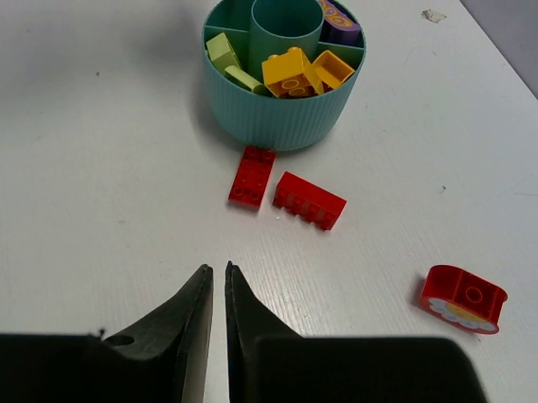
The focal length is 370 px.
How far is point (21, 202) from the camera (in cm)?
36.9
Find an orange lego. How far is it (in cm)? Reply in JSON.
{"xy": [290, 76], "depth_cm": 28.2}
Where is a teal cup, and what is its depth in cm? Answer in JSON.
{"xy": [279, 125], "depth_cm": 33.8}
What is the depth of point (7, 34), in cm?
46.3
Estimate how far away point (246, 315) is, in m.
0.103
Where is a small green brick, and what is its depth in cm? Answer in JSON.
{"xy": [221, 52], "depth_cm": 32.6}
